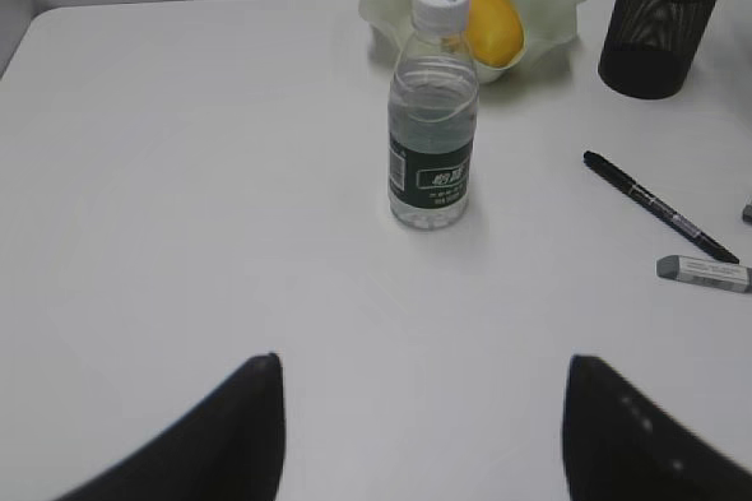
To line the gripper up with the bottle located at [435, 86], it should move 1.2 cm to the right and 2.3 cm up.
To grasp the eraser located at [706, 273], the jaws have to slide right.
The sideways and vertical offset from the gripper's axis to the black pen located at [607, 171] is 15.2 cm to the right and 5.8 cm down.
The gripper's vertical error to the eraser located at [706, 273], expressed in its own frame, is 10.4 cm down.
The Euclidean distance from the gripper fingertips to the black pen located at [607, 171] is 41.6 cm.
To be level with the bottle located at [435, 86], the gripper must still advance 28.1 cm.
